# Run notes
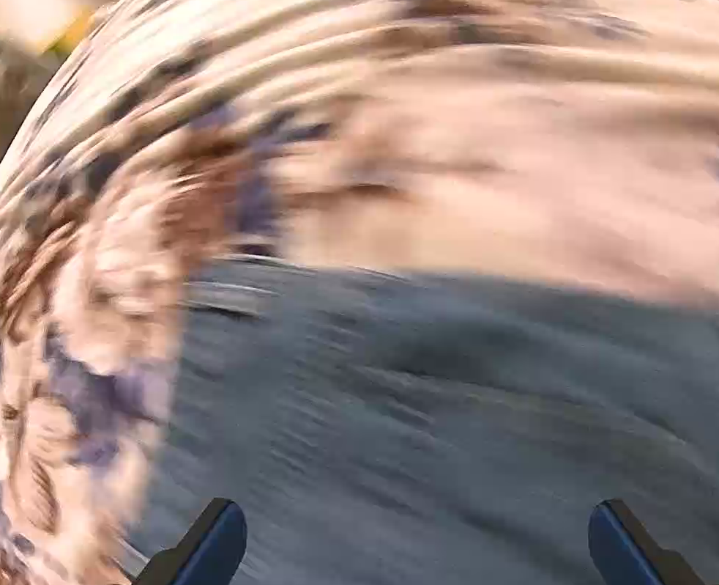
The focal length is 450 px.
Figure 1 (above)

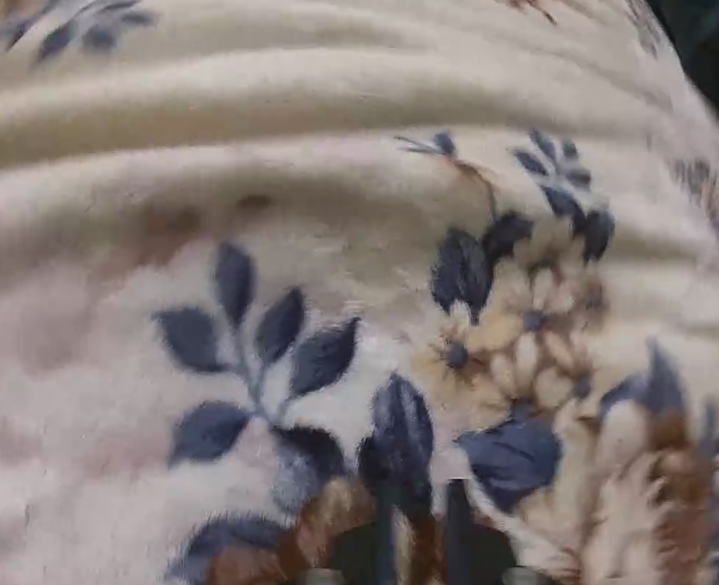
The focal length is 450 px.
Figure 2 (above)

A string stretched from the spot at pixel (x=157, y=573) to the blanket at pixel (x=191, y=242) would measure 11.3cm.
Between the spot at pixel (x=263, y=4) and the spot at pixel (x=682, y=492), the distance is 35.6cm.
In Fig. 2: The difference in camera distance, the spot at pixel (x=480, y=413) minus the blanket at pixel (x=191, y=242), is 2.5cm.
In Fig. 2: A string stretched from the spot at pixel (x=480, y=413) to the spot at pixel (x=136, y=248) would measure 14.1cm.
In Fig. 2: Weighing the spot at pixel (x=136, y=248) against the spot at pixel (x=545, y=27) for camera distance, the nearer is the spot at pixel (x=136, y=248).
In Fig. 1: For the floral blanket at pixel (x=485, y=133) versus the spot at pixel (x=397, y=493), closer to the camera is the spot at pixel (x=397, y=493).
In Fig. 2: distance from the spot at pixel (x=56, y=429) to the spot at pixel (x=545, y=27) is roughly 38.7cm
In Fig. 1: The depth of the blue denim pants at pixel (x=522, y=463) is 17.3cm.
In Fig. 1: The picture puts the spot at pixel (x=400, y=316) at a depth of 22.4cm.
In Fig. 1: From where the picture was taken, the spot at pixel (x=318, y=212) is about 26.7cm away.
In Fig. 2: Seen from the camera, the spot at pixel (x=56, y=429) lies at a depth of 12.4cm.
